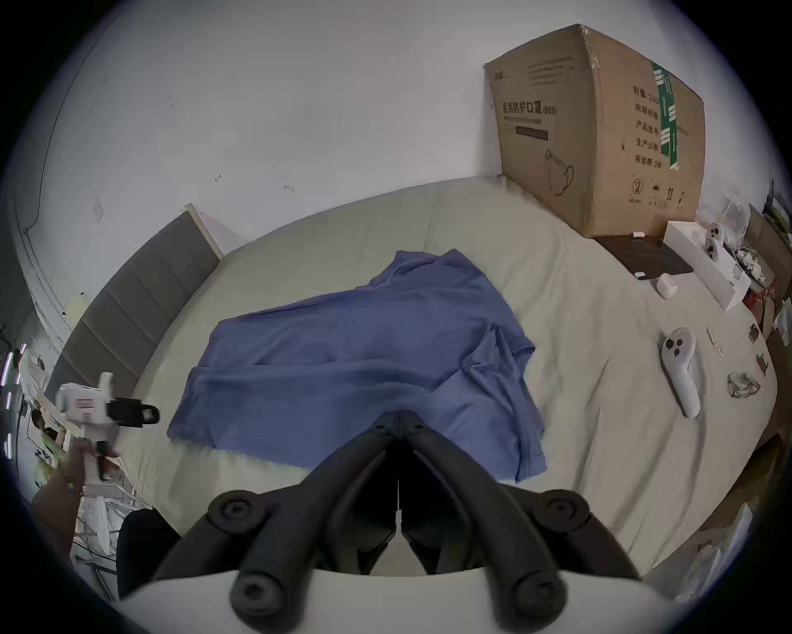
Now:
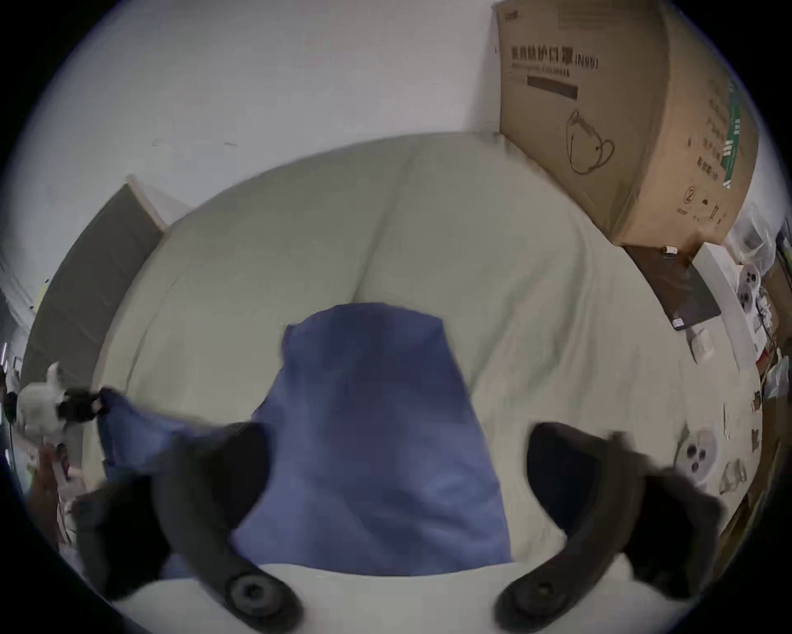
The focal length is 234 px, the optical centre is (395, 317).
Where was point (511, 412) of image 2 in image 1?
[517, 318]
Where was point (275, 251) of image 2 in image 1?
[353, 259]
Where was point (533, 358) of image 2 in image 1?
[527, 293]
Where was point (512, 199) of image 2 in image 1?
[510, 219]
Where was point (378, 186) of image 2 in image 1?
[419, 219]
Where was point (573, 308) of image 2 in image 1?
[551, 270]
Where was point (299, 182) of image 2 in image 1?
[356, 218]
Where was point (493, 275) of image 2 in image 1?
[498, 259]
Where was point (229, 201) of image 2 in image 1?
[293, 232]
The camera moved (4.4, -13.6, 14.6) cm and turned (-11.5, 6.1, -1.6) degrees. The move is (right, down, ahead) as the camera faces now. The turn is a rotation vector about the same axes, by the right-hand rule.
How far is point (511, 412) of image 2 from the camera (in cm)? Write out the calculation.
Match in image 1: (517, 318)
Lens distortion: too large to triangulate
Depth by eye ≈ 17.1 cm
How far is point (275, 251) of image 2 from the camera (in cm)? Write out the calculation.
Match in image 1: (353, 259)
Lens distortion: too large to triangulate
Depth by eye ≈ 33.5 cm
